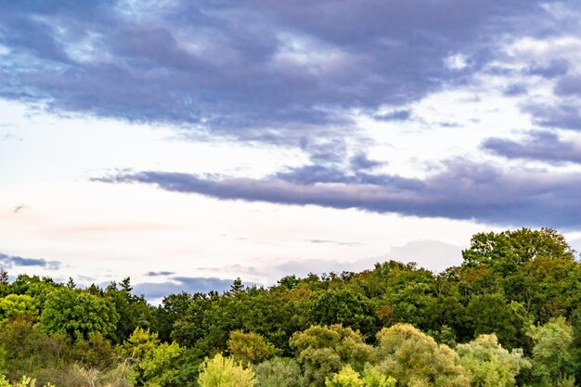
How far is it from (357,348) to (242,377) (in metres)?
15.8

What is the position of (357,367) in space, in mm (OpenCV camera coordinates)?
(5995, 15546, 72562)

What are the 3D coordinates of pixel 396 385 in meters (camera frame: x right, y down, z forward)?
(8.50, 15.36, 65.12)

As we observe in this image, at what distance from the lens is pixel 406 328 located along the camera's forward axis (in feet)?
237

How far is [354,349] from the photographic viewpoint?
7319cm

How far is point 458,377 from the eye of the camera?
212 ft

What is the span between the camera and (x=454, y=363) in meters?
68.1

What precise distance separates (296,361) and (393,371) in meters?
12.3

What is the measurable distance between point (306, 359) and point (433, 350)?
12867mm

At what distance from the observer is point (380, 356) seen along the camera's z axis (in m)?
73.4

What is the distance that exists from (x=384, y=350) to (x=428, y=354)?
8.14m

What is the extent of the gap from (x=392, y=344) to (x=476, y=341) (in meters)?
8.13

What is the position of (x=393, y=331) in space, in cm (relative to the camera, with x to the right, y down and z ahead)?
(923, 1245, 7331)

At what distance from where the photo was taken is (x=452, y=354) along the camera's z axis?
66.2 m

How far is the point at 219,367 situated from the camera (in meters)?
60.4

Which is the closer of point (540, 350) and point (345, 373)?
point (345, 373)

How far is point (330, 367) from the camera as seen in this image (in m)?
72.3

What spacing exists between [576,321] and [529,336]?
4.95 meters

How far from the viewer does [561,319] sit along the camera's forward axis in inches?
3031
